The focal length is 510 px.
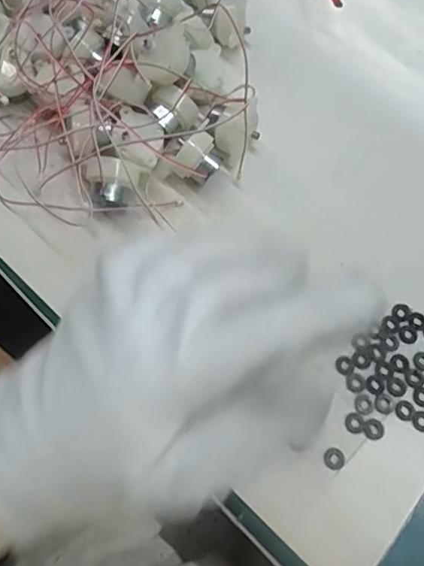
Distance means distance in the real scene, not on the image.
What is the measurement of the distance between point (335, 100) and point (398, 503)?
25.1 cm

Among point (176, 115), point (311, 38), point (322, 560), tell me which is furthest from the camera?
point (311, 38)

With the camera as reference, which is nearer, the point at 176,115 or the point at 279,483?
the point at 279,483

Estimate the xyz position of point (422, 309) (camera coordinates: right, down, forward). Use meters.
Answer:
(0.124, 0.015, 0.311)

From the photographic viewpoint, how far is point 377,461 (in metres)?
0.28

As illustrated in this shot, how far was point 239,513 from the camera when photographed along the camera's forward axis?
27.6cm

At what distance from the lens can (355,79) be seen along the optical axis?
0.36 metres

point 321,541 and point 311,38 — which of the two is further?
point 311,38

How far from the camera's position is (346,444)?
0.29 meters

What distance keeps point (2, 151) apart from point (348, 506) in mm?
279

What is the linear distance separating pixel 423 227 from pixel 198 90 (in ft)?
0.55

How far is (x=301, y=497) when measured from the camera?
0.28m

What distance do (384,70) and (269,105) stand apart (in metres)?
0.09

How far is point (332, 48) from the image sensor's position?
0.36 metres

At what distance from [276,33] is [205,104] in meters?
0.09

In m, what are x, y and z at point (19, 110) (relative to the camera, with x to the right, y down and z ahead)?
(-0.131, -0.118, 0.335)

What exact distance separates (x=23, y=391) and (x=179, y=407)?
6.7 cm

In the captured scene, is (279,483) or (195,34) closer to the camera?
(279,483)

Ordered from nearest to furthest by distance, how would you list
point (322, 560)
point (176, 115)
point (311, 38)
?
point (322, 560) → point (176, 115) → point (311, 38)

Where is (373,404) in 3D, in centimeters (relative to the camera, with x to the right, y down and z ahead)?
(8.8, 6.5, 29.2)

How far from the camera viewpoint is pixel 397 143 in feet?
1.13

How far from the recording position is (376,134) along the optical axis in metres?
0.35

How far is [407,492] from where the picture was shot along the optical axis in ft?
0.93
